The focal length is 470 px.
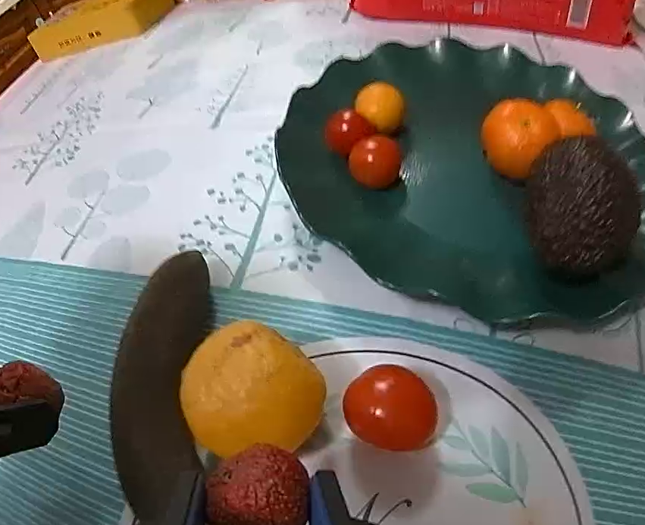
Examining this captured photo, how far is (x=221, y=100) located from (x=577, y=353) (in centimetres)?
30.1

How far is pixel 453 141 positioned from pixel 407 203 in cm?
6.3

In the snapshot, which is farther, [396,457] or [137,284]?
[137,284]

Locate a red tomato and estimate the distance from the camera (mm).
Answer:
(389, 407), 161 mm

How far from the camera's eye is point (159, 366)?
178 mm

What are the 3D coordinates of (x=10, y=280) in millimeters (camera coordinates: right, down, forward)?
(-210, 3, 264)

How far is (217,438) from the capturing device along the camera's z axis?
0.149 metres

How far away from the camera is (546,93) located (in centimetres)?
29.3

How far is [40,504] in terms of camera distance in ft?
0.557

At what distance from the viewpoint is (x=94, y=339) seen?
22.5 cm

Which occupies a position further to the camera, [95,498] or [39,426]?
[95,498]

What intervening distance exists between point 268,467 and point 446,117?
25.1cm

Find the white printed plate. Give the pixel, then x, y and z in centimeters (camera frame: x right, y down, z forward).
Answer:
(503, 524), at (7.5, 9.6, 15.0)

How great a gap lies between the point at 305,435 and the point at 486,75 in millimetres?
284

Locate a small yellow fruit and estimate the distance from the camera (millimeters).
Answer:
[379,104], 267 millimeters

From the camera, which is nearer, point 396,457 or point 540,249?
point 396,457

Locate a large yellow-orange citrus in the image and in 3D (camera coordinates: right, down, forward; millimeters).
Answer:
[252, 397], at (-23, 44, 145)

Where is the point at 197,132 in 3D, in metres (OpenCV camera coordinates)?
(-0.088, -0.099, 0.324)

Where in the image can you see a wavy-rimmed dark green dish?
[452,265]

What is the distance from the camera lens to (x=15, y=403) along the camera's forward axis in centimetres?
13.0

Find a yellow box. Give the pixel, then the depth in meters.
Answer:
[102,23], 0.476 meters

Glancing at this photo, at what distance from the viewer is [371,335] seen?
0.207 meters

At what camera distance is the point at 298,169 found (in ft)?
0.820
